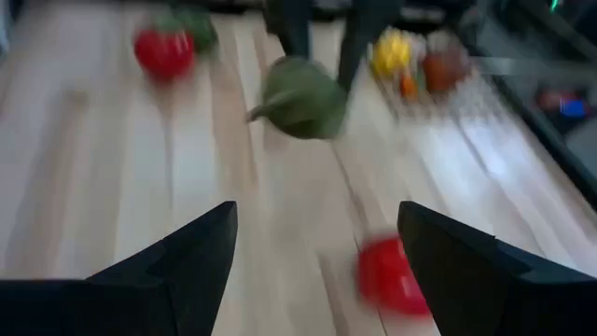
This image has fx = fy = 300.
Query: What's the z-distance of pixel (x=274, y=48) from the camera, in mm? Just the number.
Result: 468
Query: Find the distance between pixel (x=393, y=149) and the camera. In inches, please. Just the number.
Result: 15.6
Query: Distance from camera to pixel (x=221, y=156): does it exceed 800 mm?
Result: no
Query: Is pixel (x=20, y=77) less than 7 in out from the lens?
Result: no
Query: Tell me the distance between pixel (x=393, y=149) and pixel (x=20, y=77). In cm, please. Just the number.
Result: 44.7
